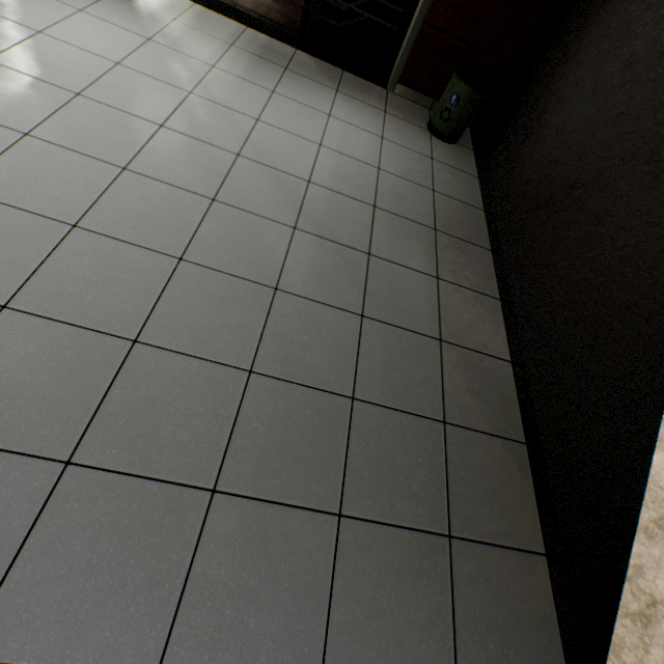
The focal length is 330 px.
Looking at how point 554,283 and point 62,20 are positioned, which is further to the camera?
point 62,20

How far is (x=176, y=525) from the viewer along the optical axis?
115 cm

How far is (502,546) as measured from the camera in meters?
1.47

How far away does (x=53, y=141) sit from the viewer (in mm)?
1824

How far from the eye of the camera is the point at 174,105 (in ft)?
7.56

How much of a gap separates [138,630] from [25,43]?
331 cm

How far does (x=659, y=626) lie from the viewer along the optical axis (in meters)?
1.09

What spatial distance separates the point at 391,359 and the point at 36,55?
2.95 metres

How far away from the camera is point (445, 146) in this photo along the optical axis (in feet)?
10.8

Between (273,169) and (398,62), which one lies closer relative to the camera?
(273,169)

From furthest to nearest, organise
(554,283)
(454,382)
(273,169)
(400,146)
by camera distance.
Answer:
(400,146), (273,169), (554,283), (454,382)

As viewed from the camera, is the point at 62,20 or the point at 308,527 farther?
the point at 62,20

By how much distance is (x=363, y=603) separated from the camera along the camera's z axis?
1.21 meters

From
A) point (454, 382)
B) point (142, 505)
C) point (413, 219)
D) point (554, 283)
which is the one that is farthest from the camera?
point (413, 219)

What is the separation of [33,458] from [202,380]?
590 millimetres

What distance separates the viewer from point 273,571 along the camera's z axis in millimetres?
1174

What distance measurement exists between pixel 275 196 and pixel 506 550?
7.46 ft

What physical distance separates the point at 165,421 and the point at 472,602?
1.41 meters

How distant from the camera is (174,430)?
51.2 inches

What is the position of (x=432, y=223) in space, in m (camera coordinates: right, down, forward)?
(0.77, -0.83, 2.55)

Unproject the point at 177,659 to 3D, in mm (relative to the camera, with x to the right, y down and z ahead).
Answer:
(-462, 983, 997)

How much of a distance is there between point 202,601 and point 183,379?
30.7 inches

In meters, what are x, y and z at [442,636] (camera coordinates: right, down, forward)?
(0.41, 1.13, 1.23)
